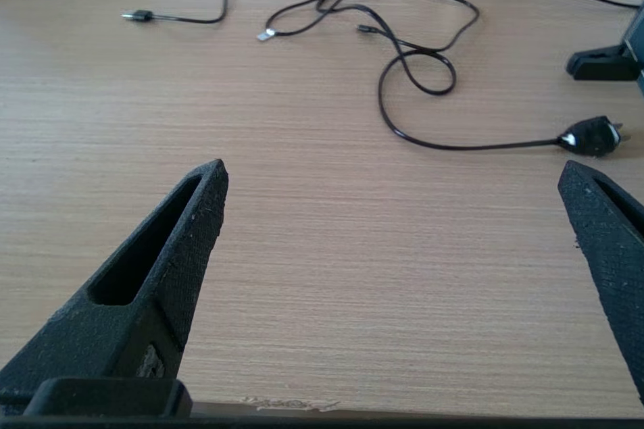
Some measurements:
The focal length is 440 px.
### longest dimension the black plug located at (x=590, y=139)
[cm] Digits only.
4.7

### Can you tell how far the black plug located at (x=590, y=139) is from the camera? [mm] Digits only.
336

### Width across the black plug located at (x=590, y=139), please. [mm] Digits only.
30

